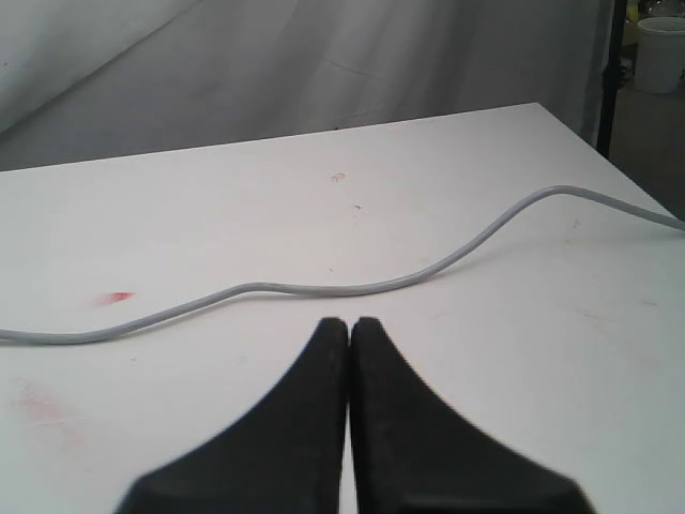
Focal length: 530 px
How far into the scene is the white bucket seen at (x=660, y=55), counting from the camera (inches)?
It's 100.4 in away.
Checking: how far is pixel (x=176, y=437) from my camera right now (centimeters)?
It's 31.8 cm away.
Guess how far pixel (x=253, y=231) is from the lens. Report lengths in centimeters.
It's 49.9 cm away.
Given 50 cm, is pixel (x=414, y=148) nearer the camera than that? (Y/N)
N.
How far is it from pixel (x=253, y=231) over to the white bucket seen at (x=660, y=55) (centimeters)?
Looks like 275.0 cm.
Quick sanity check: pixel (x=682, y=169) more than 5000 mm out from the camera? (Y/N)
N.
